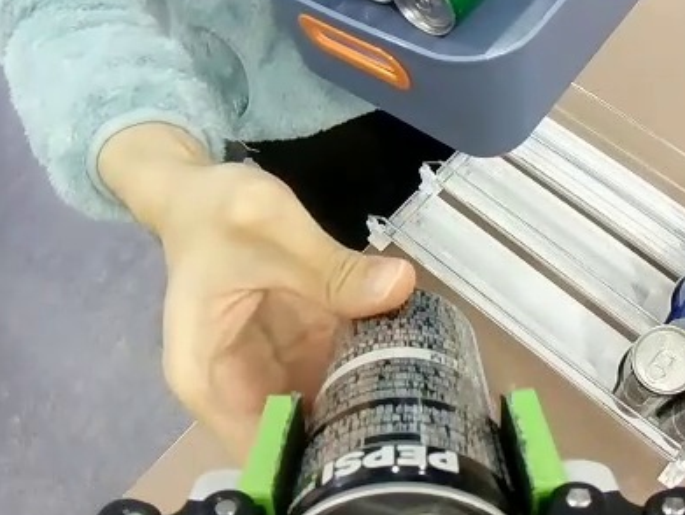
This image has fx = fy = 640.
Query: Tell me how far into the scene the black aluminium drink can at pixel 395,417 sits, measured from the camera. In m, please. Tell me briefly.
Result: 0.120 m.
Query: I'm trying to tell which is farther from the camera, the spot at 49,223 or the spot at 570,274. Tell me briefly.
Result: The spot at 49,223 is more distant.
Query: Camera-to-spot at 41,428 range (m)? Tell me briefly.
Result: I'd estimate 1.636 m.
